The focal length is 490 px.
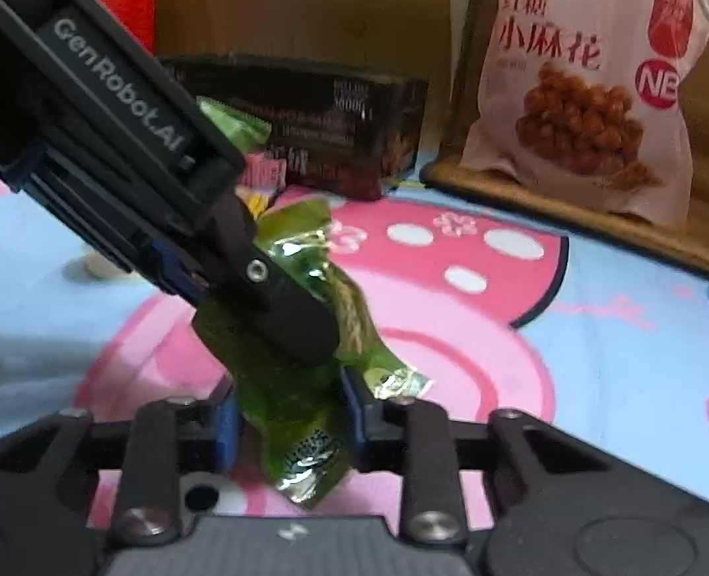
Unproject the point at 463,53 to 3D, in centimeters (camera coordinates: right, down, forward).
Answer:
(11.8, -23.7, 45.5)

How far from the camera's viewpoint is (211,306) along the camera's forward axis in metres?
0.116

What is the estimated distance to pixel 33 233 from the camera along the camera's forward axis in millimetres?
242

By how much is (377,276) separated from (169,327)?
0.105 metres

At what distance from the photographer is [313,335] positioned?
120 millimetres

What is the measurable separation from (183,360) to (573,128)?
0.343 m

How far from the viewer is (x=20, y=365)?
15.8cm

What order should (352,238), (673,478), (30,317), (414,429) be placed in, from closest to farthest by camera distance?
(414,429) → (673,478) → (30,317) → (352,238)

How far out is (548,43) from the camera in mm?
352

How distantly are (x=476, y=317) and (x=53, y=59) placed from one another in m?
0.199

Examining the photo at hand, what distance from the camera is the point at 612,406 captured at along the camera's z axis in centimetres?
17.9

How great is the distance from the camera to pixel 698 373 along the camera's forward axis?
0.202m

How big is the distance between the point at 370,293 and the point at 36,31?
18.5cm

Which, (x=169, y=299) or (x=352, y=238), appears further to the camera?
(x=352, y=238)

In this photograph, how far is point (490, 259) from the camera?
276 millimetres

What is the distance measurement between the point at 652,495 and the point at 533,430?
0.099ft

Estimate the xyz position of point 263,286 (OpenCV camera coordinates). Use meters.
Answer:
(-0.021, 0.000, 0.114)

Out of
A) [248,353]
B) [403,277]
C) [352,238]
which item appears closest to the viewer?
[248,353]

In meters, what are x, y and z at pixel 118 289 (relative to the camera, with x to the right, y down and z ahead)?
(-0.109, 0.001, 0.209)

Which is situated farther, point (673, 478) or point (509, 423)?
point (673, 478)

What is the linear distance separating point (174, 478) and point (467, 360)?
14.9 cm

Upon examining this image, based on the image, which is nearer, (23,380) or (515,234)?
(23,380)

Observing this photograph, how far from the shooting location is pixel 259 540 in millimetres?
54
